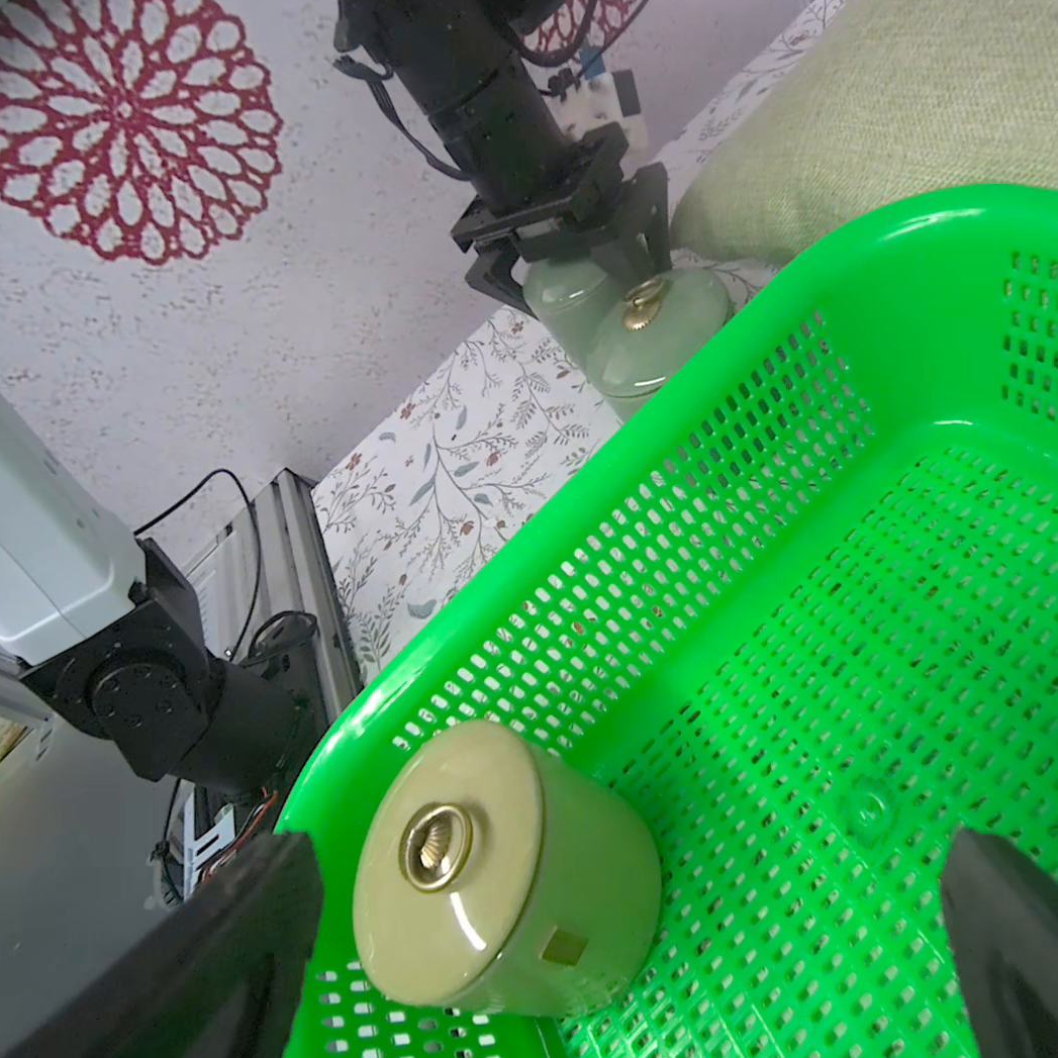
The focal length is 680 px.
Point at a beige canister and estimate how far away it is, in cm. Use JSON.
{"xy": [506, 884], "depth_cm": 20.4}
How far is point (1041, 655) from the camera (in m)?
0.251
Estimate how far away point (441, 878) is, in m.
0.210
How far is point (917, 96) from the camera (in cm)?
28.8
